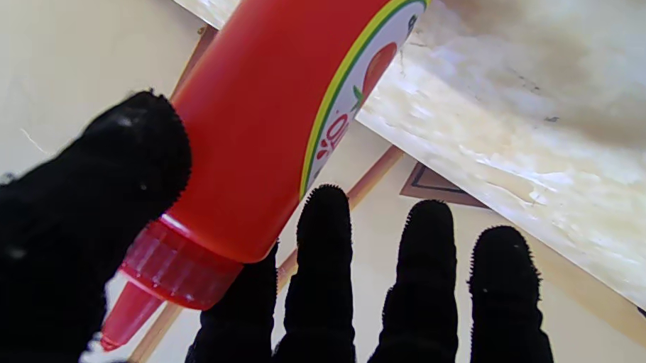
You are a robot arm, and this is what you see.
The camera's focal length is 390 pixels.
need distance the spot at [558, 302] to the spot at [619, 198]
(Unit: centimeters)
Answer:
approximately 13.6cm
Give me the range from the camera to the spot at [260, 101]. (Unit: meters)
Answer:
approximately 0.094m
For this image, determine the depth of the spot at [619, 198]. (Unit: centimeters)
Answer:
approximately 19.0cm
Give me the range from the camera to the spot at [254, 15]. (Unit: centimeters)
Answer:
approximately 9.8cm
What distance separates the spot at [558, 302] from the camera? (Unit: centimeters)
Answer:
approximately 29.4cm
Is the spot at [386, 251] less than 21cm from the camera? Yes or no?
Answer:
no
